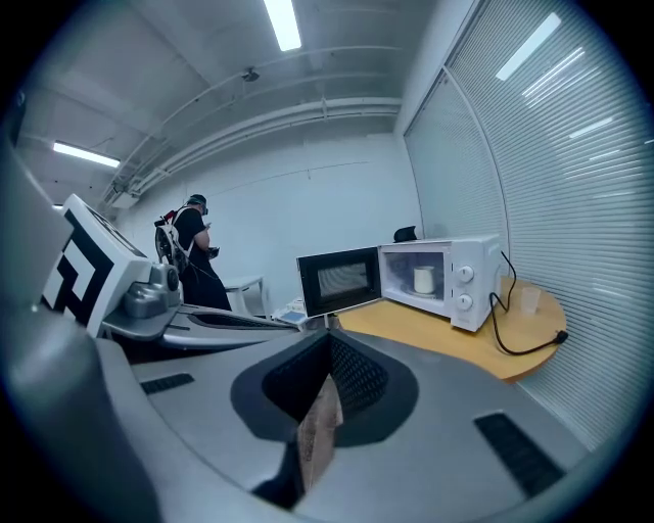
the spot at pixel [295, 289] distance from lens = 225.1 cm
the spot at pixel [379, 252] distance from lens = 68.5 cm
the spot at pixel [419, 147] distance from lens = 146.1 cm
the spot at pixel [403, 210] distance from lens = 205.5 cm
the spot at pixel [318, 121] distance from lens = 176.1 cm
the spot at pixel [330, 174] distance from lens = 212.9 cm
